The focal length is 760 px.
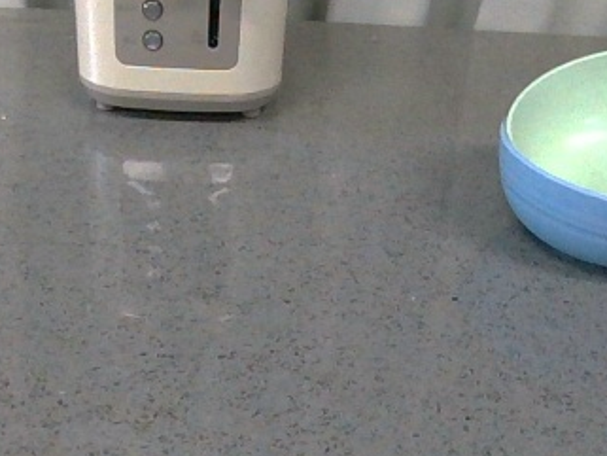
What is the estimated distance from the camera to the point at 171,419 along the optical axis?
29.0 centimetres

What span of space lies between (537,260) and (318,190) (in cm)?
13.4

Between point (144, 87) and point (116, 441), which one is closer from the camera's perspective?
point (116, 441)

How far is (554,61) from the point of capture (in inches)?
29.69

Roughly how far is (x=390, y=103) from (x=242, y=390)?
36.5 centimetres

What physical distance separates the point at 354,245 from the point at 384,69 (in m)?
0.317

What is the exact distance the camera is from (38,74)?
2.011ft

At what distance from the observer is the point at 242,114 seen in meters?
0.566

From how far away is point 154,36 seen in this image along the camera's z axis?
494 mm

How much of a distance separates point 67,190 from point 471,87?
376mm

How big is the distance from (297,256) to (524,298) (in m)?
0.116

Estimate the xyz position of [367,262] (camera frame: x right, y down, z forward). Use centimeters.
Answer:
(3.3, 1.8, 40.5)

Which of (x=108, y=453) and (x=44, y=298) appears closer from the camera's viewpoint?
(x=108, y=453)

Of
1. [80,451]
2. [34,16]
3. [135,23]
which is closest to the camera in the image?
[80,451]

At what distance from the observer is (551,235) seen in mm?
399

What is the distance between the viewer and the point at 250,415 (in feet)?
0.974

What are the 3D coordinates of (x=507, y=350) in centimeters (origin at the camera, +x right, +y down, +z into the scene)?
(9.1, 5.6, 35.1)

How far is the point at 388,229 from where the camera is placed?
17.16 inches

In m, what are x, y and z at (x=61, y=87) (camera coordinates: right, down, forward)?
(-0.194, -0.112, 0.591)

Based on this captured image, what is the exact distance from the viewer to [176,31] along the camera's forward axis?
493mm

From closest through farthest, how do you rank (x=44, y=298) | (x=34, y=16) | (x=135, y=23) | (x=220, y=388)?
(x=220, y=388) → (x=44, y=298) → (x=135, y=23) → (x=34, y=16)

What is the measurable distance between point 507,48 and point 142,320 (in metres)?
0.563

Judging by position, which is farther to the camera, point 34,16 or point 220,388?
point 34,16
